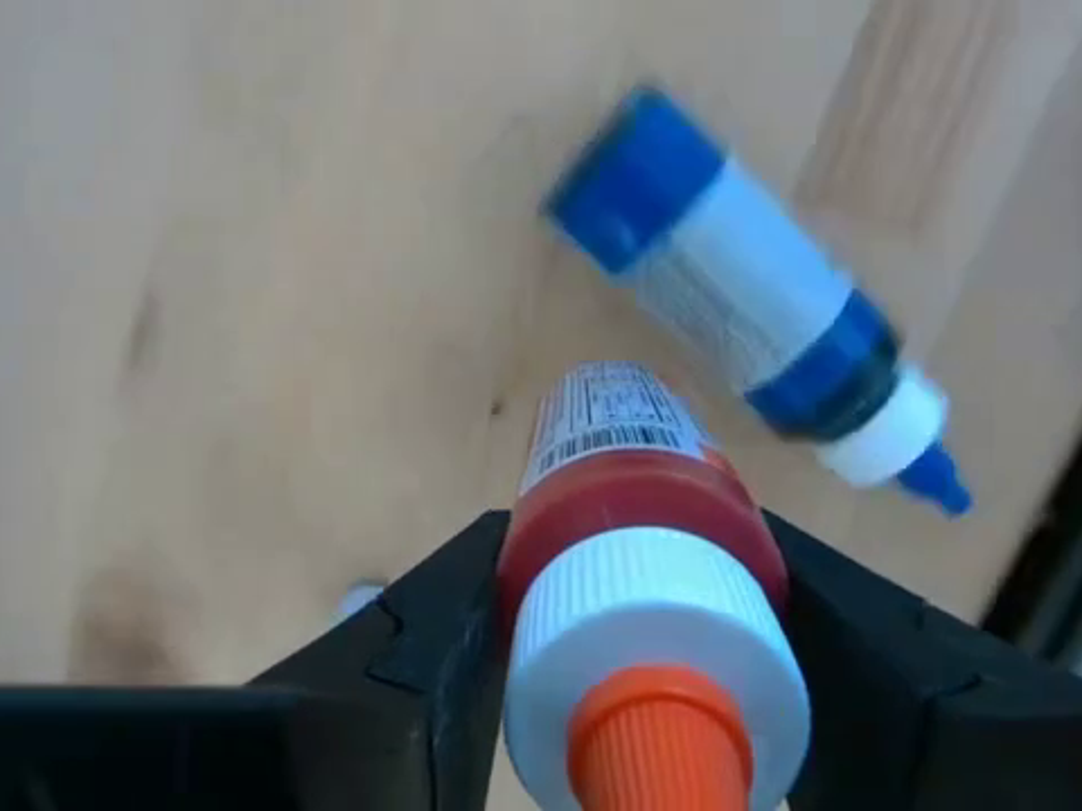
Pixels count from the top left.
Input: Which of the two, the blue bottle seen at (754, 305) or the red food-coloring bottle seen at (630, 591), is further from the camera?
Output: blue bottle
Input: Could you tell me the width of the blue bottle seen at (754, 305), in centimeters? Digits only.
Output: 3.2
Input: What's the straight distance from the blue bottle seen at (754, 305) over to the red food-coloring bottle seen at (630, 591), in centimeters? Digits only.
Output: 9.2
